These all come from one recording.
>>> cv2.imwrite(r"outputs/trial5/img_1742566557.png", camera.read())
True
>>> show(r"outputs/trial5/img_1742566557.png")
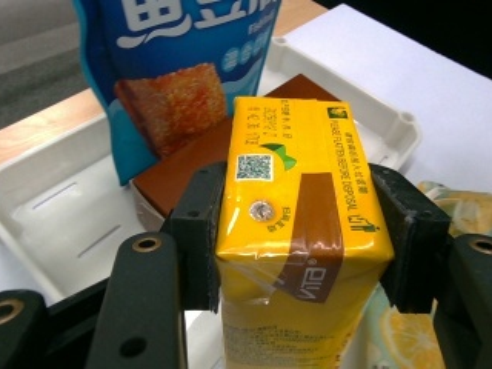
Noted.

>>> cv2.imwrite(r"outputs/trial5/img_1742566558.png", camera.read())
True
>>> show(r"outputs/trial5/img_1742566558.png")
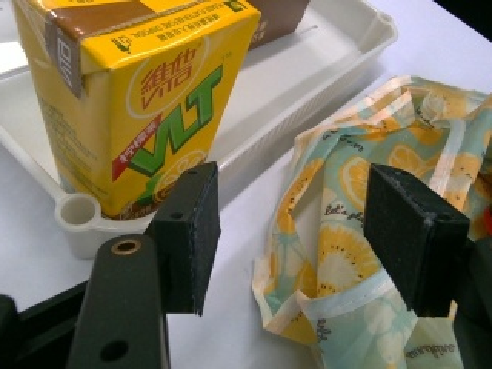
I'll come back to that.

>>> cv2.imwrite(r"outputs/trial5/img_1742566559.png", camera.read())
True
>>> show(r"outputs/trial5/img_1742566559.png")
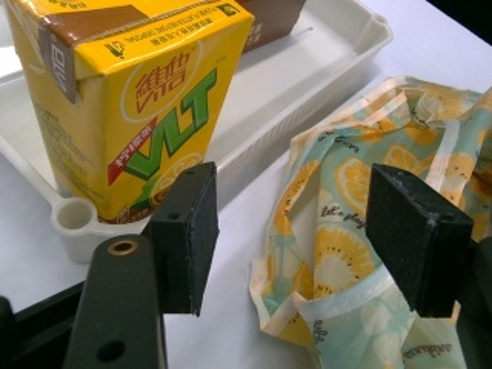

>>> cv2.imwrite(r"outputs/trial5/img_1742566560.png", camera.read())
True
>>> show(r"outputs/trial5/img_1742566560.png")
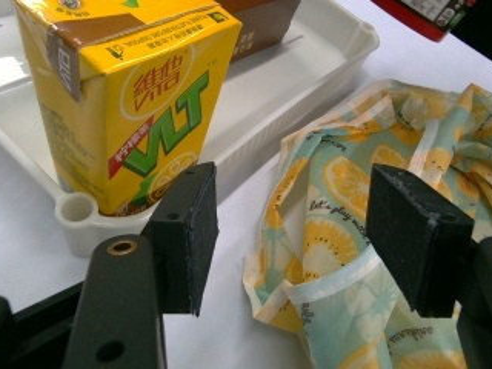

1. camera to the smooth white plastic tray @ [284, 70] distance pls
30.6 centimetres from the camera.
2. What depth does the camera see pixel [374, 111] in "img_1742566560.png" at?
24.8 centimetres from the camera.
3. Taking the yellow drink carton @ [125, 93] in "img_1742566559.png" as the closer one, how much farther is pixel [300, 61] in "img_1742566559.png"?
20.1 centimetres farther.
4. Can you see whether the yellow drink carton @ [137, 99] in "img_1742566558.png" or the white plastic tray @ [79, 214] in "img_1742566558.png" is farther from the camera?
The white plastic tray is further away.
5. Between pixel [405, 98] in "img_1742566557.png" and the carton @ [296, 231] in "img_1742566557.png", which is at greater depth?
Pixel [405, 98] in "img_1742566557.png" is farther.
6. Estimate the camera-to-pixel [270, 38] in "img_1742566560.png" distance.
Approximately 30.1 centimetres.
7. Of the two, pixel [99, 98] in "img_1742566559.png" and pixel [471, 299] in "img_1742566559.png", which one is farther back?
pixel [99, 98] in "img_1742566559.png"
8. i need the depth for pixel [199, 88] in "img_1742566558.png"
Pixel [199, 88] in "img_1742566558.png" sits about 13.0 centimetres away.
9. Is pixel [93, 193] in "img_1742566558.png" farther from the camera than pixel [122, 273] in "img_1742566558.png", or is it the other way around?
Pixel [93, 193] in "img_1742566558.png", it's more distant.
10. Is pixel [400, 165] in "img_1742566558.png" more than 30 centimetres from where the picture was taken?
no
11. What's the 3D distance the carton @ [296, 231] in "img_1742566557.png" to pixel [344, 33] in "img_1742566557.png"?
Around 48.3 centimetres.
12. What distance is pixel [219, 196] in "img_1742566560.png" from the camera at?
It's roughly 21.5 centimetres from the lens.
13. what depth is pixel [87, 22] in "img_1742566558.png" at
It's about 8.9 centimetres away.
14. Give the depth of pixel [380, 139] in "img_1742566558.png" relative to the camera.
Maybe 21.4 centimetres.
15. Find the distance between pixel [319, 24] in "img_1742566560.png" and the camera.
Around 34.9 centimetres.
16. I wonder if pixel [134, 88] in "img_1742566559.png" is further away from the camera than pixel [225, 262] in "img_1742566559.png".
no
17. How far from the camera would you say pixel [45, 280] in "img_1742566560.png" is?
Maybe 16.3 centimetres.
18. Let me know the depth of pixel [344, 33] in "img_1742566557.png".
Maybe 48.0 centimetres.
